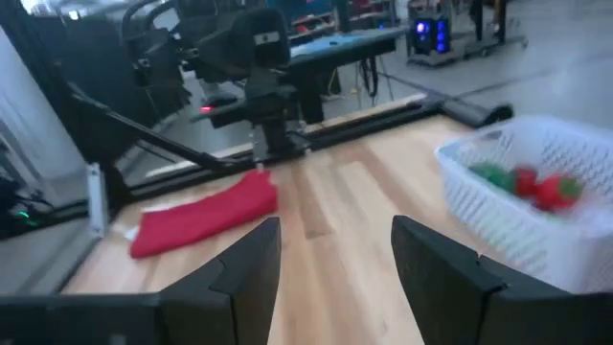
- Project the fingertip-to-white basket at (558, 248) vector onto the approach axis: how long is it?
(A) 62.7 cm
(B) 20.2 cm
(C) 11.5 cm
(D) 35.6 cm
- C
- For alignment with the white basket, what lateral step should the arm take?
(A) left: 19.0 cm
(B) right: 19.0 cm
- B
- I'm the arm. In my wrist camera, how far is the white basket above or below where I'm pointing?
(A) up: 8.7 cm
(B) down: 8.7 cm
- B
